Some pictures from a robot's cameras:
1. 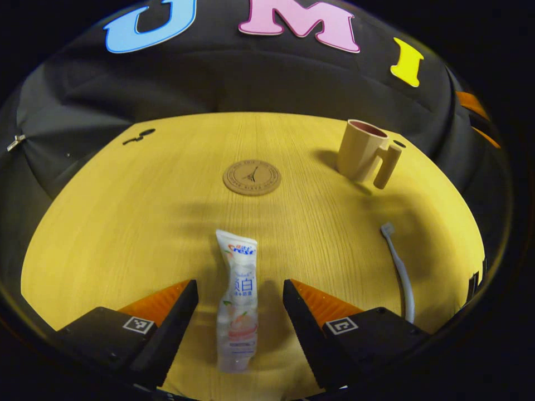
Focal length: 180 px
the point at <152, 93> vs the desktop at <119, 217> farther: The point at <152, 93>.
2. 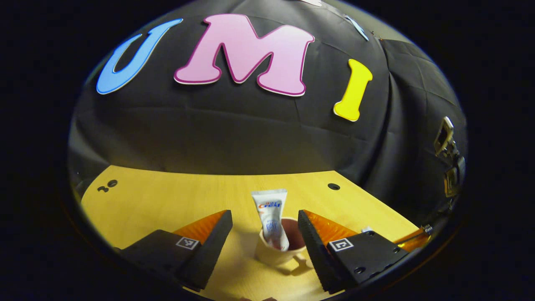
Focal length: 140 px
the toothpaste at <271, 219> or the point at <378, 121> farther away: The point at <378, 121>.
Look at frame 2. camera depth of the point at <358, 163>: 0.608m.
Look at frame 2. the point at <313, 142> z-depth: 0.466m.
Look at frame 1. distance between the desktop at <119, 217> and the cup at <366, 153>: 0.400m.
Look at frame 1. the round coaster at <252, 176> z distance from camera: 0.274m.
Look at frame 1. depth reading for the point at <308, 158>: 0.338m.
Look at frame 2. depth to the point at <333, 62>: 0.311m.
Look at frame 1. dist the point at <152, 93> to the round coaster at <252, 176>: 0.478m.
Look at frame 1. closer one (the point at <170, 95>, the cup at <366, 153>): The cup at <366, 153>.
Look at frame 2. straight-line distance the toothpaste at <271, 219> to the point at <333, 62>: 0.522m.
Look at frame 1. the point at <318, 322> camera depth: 0.079m.
